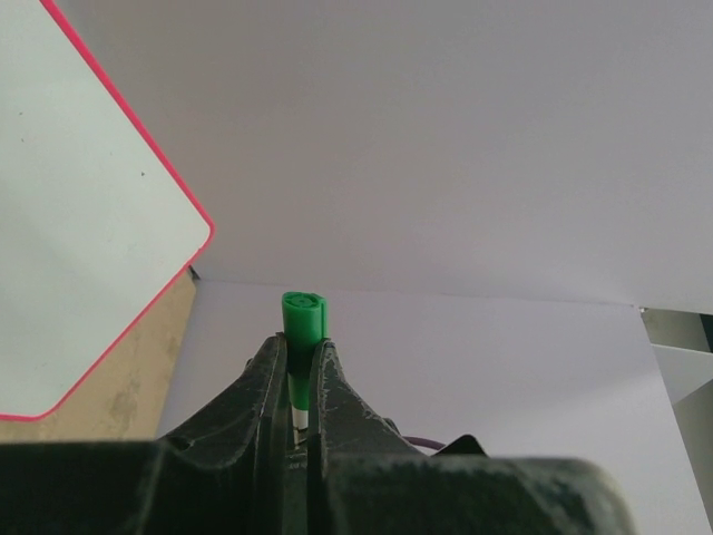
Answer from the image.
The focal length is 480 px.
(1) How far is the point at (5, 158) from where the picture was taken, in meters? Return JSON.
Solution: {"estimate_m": 0.291}
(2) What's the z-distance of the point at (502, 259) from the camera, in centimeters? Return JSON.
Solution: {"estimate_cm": 86.8}
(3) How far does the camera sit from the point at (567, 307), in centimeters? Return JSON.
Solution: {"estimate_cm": 100.0}
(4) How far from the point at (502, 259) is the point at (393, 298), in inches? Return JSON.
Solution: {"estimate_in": 9.7}
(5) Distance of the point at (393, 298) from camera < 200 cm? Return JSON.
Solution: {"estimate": true}
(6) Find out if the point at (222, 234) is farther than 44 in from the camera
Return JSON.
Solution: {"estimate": false}
